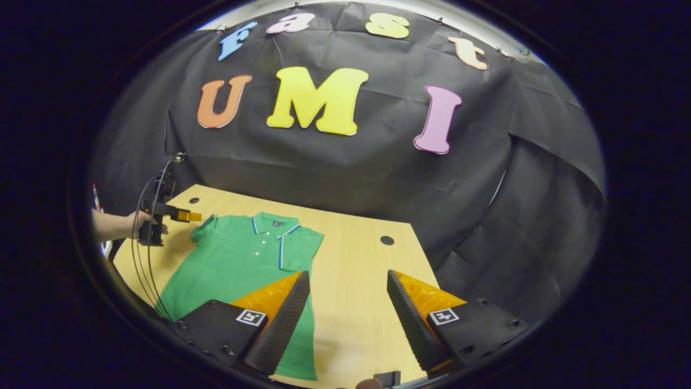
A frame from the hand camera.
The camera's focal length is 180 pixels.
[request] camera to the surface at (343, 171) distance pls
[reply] 25.4 inches
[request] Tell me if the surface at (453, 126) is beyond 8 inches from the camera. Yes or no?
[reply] Yes
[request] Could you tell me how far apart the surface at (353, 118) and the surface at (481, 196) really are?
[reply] 27.9 inches
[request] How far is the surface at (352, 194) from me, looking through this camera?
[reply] 27.4 inches
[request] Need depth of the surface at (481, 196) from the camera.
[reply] 25.4 inches
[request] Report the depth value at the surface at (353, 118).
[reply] 21.4 inches
